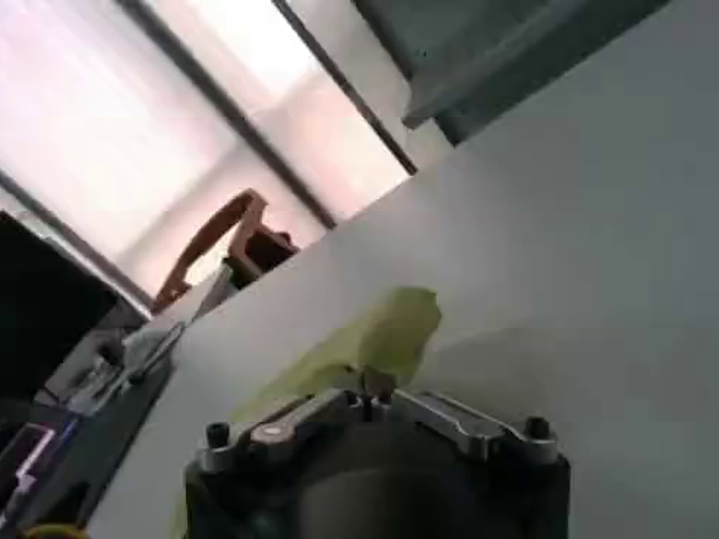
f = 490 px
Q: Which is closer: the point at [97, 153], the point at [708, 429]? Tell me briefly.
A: Closer: the point at [708, 429]
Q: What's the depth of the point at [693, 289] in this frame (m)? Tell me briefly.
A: 0.226 m from the camera.
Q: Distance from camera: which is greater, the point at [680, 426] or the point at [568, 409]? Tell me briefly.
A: The point at [568, 409] is further.
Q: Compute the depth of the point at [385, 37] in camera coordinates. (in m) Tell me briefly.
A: The point at [385, 37] sits about 1.372 m away.
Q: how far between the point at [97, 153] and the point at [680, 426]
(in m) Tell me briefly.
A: 2.407 m
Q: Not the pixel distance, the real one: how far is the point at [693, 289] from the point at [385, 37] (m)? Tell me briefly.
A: 1.325 m
